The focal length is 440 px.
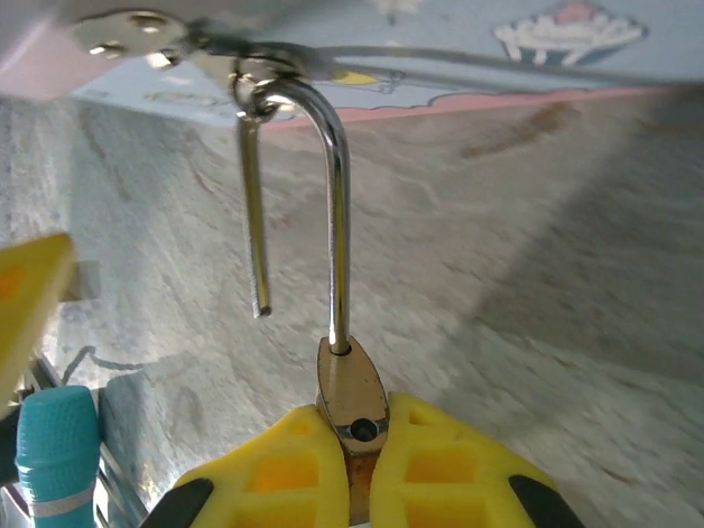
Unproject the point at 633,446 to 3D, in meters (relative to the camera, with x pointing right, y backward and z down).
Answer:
(0.049, -0.075, 0.032)

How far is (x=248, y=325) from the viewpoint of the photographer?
6.35 inches

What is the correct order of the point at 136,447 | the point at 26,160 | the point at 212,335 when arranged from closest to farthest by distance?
the point at 212,335, the point at 136,447, the point at 26,160

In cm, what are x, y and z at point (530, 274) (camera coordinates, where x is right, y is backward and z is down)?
(3.6, -8.7, 0.2)

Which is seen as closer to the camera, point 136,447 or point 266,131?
point 266,131

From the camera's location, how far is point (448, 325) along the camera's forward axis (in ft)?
0.331

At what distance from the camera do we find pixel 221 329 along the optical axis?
176 mm

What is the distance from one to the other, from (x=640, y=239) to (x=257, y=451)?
0.242 feet

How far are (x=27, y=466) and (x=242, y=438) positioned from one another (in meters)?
0.179

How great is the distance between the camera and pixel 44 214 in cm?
40.4

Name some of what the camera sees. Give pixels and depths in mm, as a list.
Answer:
- padlock [352,389]: 89 mm

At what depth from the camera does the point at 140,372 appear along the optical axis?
240mm

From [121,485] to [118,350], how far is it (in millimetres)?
84

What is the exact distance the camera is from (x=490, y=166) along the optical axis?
0.093 m

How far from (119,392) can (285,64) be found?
254 mm

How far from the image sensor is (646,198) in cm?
7.3

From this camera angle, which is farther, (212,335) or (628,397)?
(212,335)

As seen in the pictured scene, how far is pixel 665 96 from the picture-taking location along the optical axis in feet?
0.231
